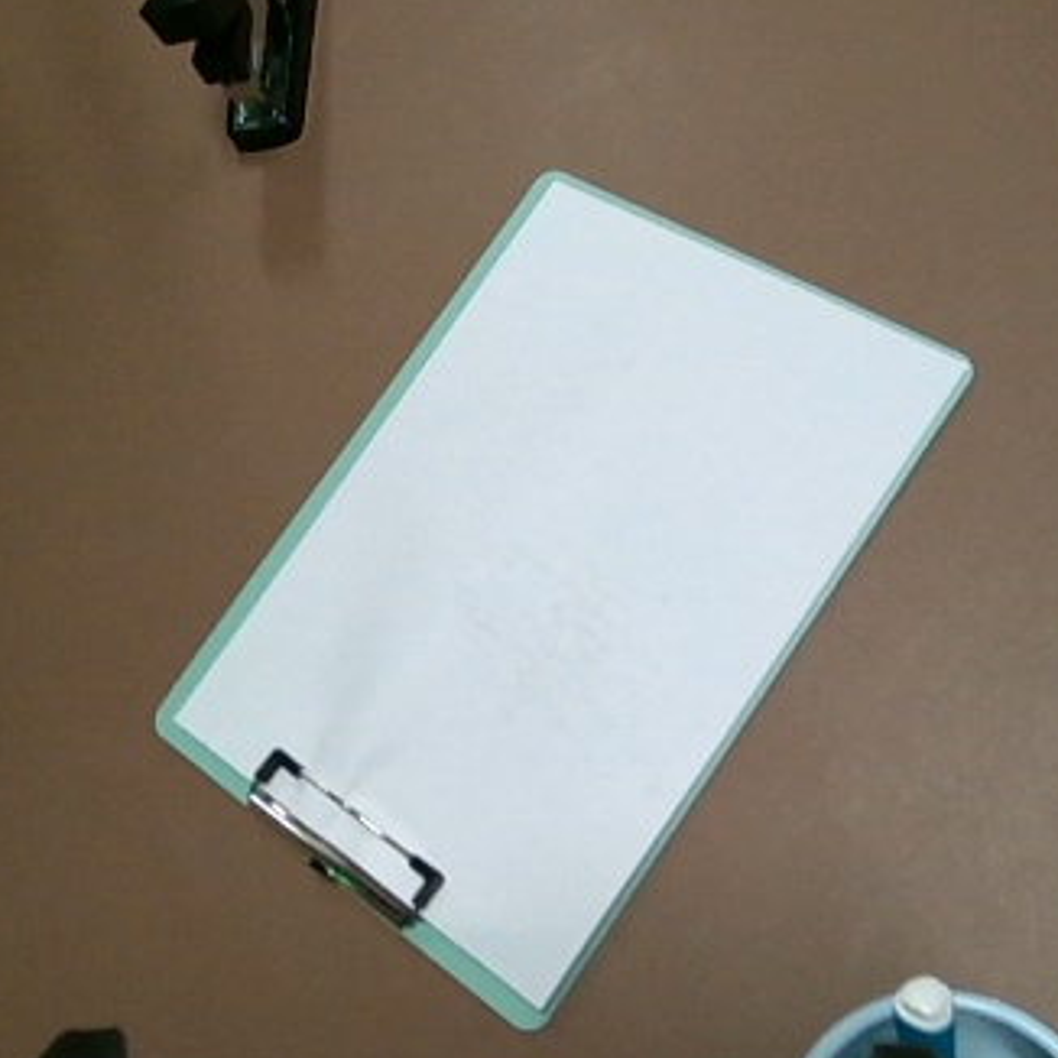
[INFO] the clipboard width (real): 304 mm
[INFO] the clipboard/the blue marker farther from lens: the clipboard
[INFO] the clipboard at (494, 657) to the blue marker at (926, 1010) straight line: 236 mm
